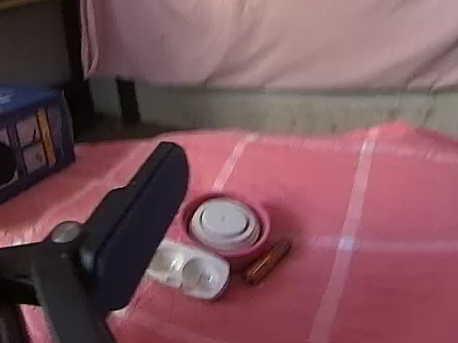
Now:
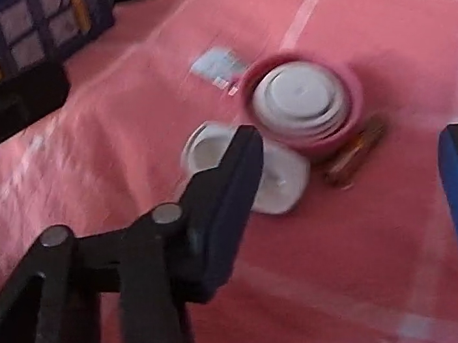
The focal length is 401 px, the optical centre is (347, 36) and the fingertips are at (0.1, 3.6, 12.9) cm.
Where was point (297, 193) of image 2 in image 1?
[221, 285]
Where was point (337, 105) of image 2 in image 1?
[252, 228]
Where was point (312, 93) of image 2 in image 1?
[233, 219]
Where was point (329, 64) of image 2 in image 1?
[246, 201]
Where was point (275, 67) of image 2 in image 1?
[206, 201]
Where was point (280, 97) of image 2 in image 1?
[209, 221]
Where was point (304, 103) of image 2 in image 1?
[227, 226]
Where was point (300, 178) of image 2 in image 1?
[223, 275]
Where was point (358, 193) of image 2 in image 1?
[268, 289]
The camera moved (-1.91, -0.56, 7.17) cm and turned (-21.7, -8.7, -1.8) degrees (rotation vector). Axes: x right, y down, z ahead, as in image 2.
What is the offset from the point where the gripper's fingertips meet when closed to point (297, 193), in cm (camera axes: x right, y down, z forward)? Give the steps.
In image 1: (221, 285)
Lens distortion: too large to triangulate
Depth: about 14.3 cm
Right of the camera: about -1.9 cm
Down from the camera: about 5.9 cm
From the fingertips = (right, down, depth) - fingertips = (-1.9, 5.9, 14.3) - (0.1, 3.6, 12.9) = (-2.0, 2.3, 1.4) cm
If I closed now, would that point be between the fingertips? no
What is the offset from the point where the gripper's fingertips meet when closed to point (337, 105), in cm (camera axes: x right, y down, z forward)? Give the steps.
In image 1: (252, 228)
Lens distortion: too large to triangulate
Depth: about 18.0 cm
Right of the camera = (x - centre x) * depth / focal length = (337 - 347) * 18.0 / 401 = -0.4 cm
Down from the camera = (y - centre y) * depth / focal length = (105 - 36) * 18.0 / 401 = 3.1 cm
From the fingertips = (right, down, depth) - fingertips = (-0.4, 3.1, 18.0) - (0.1, 3.6, 12.9) = (-0.5, -0.5, 5.1) cm
If I closed now, would that point be between the fingertips? no
